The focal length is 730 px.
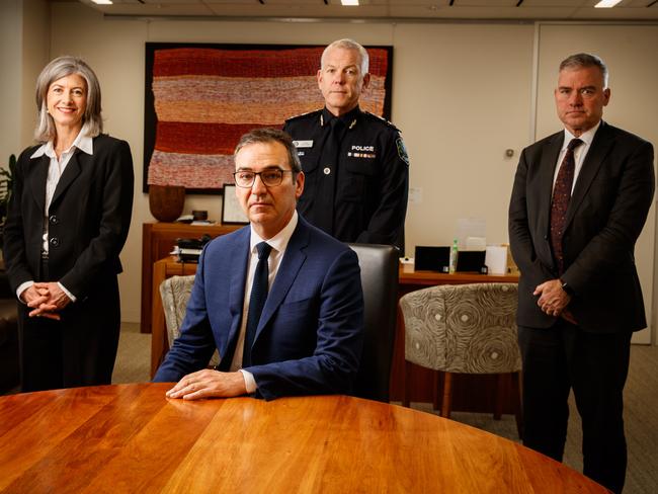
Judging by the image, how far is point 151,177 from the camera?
20.8 ft

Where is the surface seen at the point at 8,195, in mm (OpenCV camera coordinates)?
(-2344, -374, 5332)

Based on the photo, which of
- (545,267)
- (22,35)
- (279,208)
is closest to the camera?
(279,208)

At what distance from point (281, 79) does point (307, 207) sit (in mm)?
3486

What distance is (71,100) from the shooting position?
263 centimetres

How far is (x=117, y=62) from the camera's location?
6.39 metres

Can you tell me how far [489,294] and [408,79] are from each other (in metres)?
3.38

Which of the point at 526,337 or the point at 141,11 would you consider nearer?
the point at 526,337

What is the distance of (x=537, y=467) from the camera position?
1216 mm

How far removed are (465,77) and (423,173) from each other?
2.90ft

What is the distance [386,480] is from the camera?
1152 mm

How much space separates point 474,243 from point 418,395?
3.02ft

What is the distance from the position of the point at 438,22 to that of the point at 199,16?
2.05m

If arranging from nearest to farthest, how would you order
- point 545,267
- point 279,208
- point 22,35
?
1. point 279,208
2. point 545,267
3. point 22,35

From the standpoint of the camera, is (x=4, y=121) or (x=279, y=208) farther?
(x=4, y=121)

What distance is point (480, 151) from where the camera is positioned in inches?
246

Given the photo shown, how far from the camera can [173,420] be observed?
4.54 ft

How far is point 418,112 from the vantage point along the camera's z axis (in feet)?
20.5

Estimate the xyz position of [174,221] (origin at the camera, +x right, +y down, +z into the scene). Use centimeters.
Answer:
(-131, -22, 617)

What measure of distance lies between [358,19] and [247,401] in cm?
517

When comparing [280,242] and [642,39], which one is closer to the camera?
[280,242]

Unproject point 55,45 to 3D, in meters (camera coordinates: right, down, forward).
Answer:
(-2.41, -1.78, 6.43)

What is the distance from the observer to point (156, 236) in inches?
234
